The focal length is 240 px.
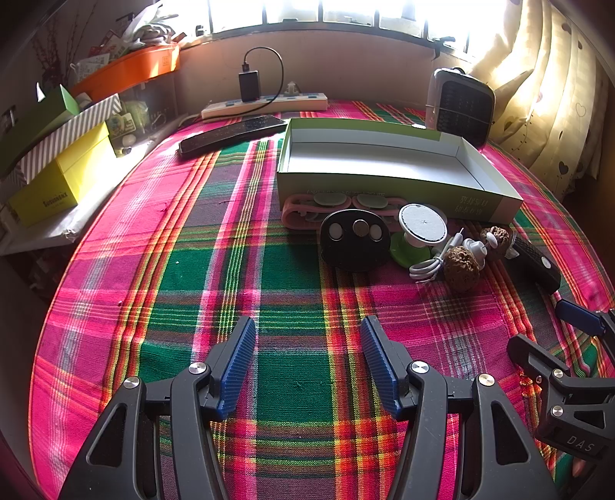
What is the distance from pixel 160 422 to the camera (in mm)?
87

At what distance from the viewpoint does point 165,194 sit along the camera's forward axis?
0.713ft

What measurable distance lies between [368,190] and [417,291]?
8.1 centimetres

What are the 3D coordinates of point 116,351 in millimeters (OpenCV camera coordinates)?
(-125, 59, 109)

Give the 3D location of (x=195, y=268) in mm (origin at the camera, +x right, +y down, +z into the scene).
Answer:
(-79, 5, 153)

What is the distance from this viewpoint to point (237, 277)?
148 millimetres

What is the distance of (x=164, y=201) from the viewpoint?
20.8 centimetres

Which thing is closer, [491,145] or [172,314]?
[172,314]

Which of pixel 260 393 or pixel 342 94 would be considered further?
pixel 342 94

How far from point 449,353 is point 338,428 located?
0.246 feet

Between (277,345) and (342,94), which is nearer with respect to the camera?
(277,345)

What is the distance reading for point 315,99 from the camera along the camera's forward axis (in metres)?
0.382

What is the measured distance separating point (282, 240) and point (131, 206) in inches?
7.62

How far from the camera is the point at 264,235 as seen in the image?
0.562 ft

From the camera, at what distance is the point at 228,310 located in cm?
13.3

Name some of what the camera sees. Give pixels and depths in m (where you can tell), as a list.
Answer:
- orange tray (126,73)
- pink silicone strip (304,209): 0.161 m
- empty green-and-white open box (384,161): 0.244 m
- black oval holder (356,240): 0.141 m
- black remote (230,134): 0.289 m
- small fan heater (461,104): 0.244 m

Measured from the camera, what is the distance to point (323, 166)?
0.764ft

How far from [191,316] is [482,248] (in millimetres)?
202
